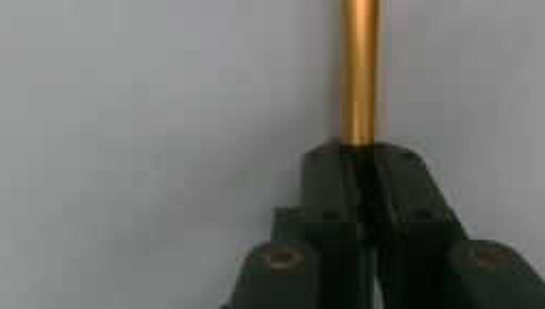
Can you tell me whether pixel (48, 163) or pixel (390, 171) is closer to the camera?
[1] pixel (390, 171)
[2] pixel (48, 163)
1
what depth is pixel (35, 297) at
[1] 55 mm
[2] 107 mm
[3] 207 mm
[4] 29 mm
2
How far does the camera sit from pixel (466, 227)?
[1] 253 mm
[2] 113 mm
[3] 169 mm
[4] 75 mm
2
